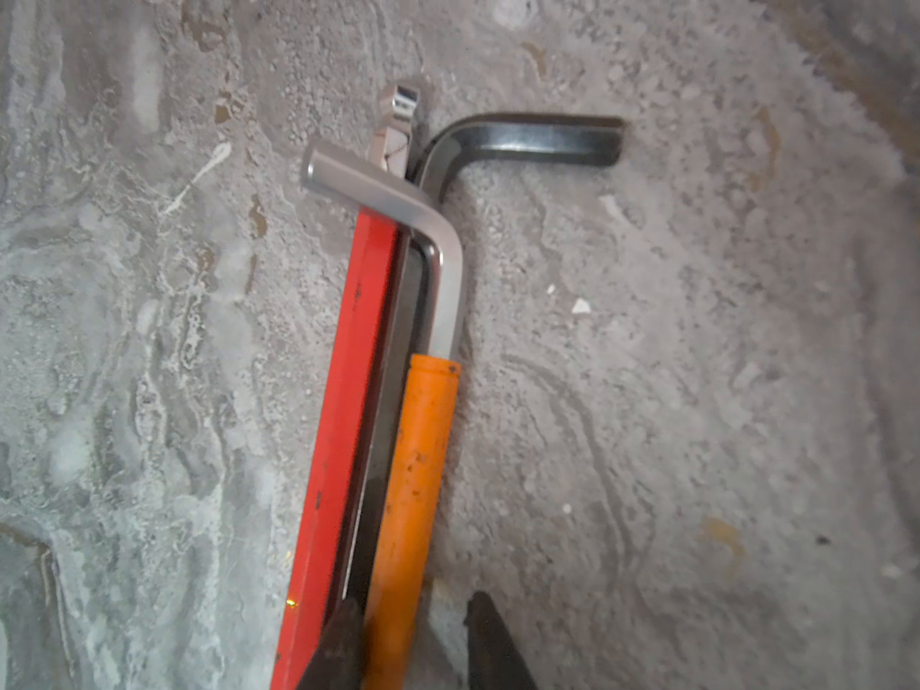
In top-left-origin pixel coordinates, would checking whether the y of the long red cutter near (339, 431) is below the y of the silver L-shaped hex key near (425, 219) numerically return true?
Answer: no
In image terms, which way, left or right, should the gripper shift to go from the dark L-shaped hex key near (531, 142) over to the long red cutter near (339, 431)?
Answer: left
